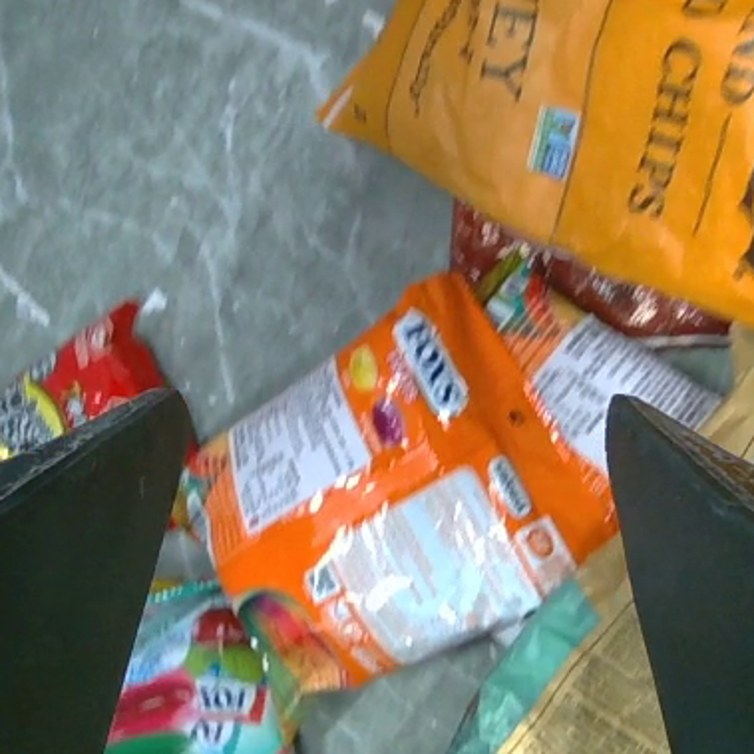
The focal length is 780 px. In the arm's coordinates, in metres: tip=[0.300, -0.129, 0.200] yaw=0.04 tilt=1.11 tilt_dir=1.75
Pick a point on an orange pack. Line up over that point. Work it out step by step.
Orange pack: at (747, 72)
Spot straight below the gripper: (541, 456)
Error right in the image ≈ 0.073 m
Error up in the image ≈ 0.105 m
Image right, in the arm's axes = (cos(yaw), sin(yaw)) = (cos(0.04), sin(0.04)) = (0.999, 0.040)
Image up, in the arm's axes = (-sin(yaw), cos(yaw)) = (-0.040, 0.999)
Move = error right × image right + error up × image up = 0.073 × (0.999, 0.040) + 0.105 × (-0.040, 0.999) = (0.069, 0.108) m
Target = tip + move = (0.300, -0.129) + (0.069, 0.108) = (0.369, -0.021) m
Distance to move = √(0.069² + 0.108²) = 0.128 m
Already lined up (within 0.02 m)? 0.128 ≥ 0.02, so no
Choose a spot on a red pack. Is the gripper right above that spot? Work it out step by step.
Red pack: at (100, 367)
Spot straight below the gripper: (541, 456)
Error right in the image ≈ -0.204 m
Error up in the image ≈ 0.044 m
Image right, in the arm's axes = (cos(yaw), sin(yaw)) = (cos(0.04), sin(0.04)) = (0.999, 0.040)
Image up, in the arm's axes = (-sin(yaw), cos(yaw)) = (-0.040, 0.999)
Move = error right × image right + error up × image up = -0.204 × (0.999, 0.040) + 0.044 × (-0.040, 0.999) = (-0.206, 0.036) m
Target = tip + move = (0.300, -0.129) + (-0.206, 0.036) = (0.094, -0.093) m
Distance to move = √((-0.206)² + 0.036²) = 0.209 m
Lined up (within 0.02 m)? 0.209 ≥ 0.02, so no
